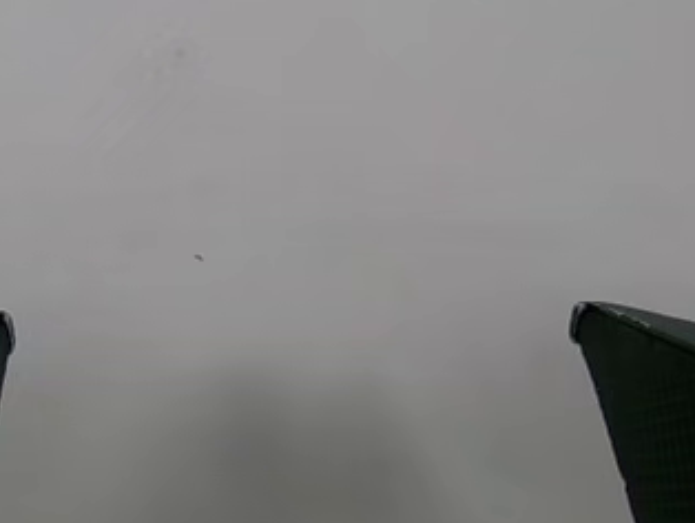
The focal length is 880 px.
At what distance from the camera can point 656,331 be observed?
0.305ft

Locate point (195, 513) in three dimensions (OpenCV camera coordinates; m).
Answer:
(-0.023, 0.039, 0.134)

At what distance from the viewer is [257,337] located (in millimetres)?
159

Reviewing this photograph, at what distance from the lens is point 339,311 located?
16.9cm

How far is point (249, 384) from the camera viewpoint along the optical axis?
0.499 feet

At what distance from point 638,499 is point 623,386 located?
0.01 metres

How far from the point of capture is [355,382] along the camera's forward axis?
15.7 cm

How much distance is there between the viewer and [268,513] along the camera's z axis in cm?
13.8

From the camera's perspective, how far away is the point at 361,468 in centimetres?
14.6

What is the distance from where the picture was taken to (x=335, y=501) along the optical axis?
141 mm

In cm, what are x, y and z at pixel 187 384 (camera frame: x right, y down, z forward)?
(-2.8, 2.1, 14.9)

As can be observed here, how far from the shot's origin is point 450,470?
14.8cm

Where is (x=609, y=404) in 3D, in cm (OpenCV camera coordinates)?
(2.9, 1.6, 10.2)
